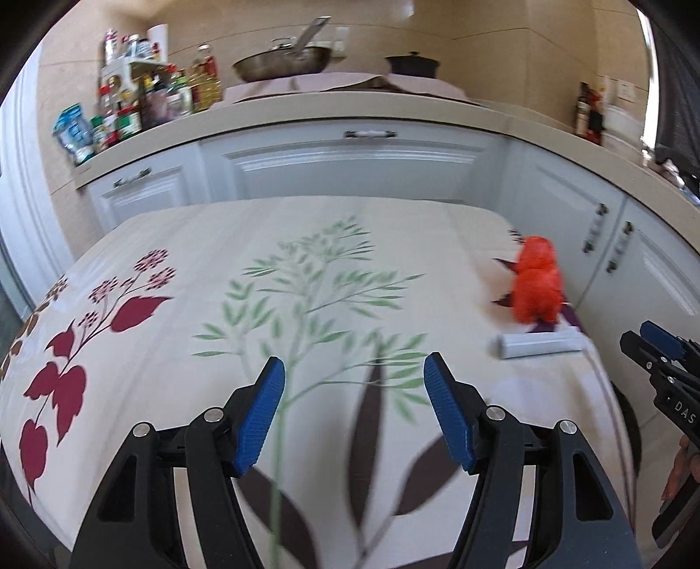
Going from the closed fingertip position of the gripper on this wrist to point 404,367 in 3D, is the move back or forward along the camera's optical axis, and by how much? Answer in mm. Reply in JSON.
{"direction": "forward", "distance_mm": 46}

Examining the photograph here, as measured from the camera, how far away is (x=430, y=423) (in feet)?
0.473

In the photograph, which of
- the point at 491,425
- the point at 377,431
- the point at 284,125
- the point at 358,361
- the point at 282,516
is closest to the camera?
the point at 491,425

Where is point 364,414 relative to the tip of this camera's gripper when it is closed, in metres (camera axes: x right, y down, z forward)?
(0.007, 0.038, 0.020)

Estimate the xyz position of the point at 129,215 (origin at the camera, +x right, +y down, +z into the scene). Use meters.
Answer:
(-0.591, -0.208, 0.498)

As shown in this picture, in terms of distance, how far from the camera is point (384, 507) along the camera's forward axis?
0.107 m

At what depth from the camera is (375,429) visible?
143 mm

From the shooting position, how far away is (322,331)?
201 millimetres

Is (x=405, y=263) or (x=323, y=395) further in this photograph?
(x=405, y=263)

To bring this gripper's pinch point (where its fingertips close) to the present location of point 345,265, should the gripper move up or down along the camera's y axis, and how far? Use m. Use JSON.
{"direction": "up", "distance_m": 0.064}

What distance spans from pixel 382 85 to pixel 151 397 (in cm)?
72.2

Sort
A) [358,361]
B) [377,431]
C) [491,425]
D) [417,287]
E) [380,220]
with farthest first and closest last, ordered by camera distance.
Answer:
[380,220] > [417,287] > [358,361] > [377,431] > [491,425]

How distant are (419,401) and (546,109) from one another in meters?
1.007

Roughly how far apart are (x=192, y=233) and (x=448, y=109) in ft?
1.993

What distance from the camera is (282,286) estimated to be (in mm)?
241

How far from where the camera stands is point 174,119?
495mm

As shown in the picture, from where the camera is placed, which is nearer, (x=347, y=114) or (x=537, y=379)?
(x=537, y=379)

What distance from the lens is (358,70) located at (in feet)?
2.691

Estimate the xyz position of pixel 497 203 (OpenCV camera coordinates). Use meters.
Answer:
(0.450, -0.282, 0.719)

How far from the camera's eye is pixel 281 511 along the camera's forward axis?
103 millimetres

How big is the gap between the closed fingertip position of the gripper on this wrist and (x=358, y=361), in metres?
0.051

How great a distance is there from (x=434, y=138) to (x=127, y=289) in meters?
0.691

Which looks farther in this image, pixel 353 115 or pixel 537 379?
pixel 353 115

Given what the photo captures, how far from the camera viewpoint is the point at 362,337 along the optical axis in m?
0.197

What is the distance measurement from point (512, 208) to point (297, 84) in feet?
2.237

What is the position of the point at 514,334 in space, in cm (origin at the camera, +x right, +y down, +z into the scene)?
(13.4, 3.4, 19.4)

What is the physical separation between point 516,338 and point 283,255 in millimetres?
238
